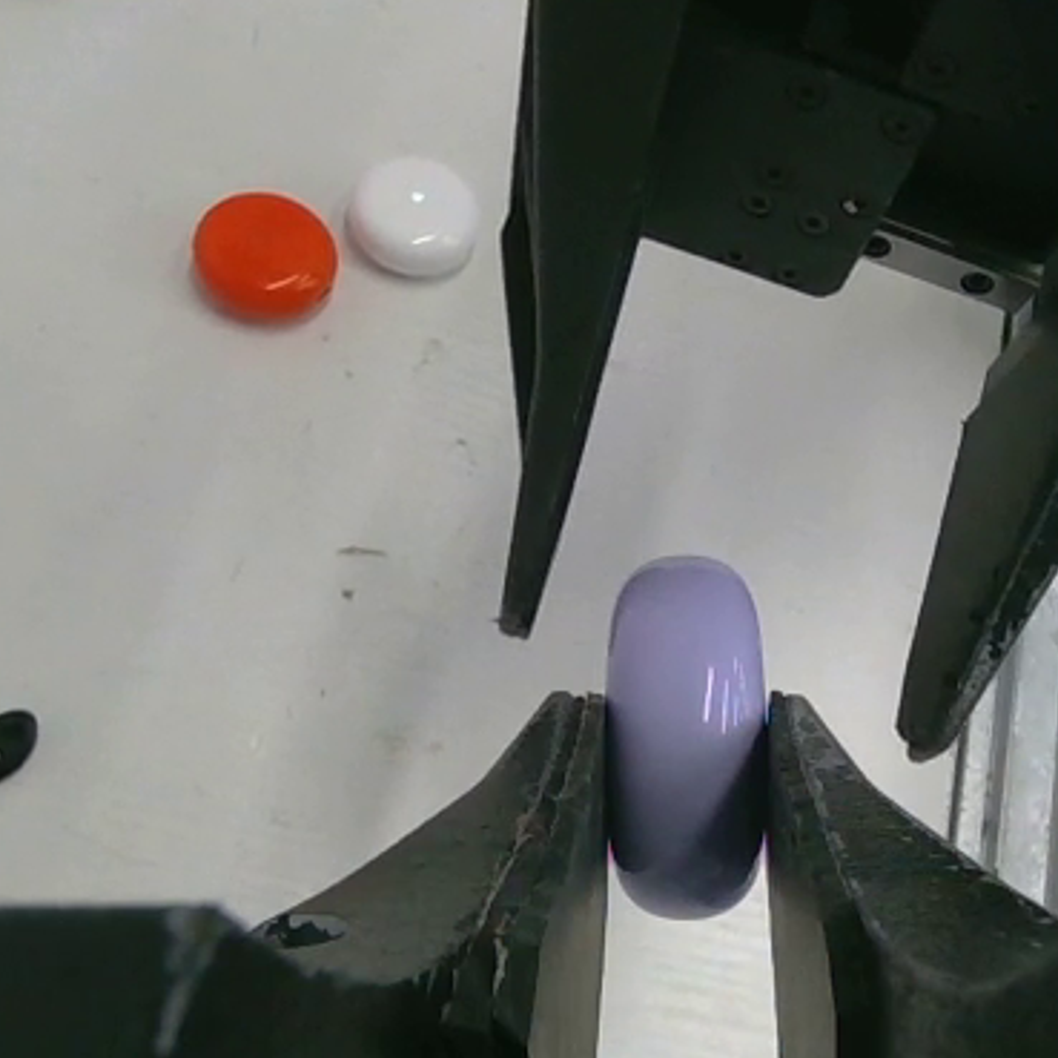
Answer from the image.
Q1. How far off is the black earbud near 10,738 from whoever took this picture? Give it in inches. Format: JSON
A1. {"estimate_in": 12.9}

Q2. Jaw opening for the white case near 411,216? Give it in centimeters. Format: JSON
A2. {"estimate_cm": 4.8}

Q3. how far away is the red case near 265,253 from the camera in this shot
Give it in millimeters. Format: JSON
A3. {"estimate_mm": 398}

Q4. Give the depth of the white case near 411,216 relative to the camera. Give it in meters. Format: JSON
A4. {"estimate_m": 0.422}

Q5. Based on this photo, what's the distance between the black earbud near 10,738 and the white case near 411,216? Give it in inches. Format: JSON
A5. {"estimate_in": 9.0}

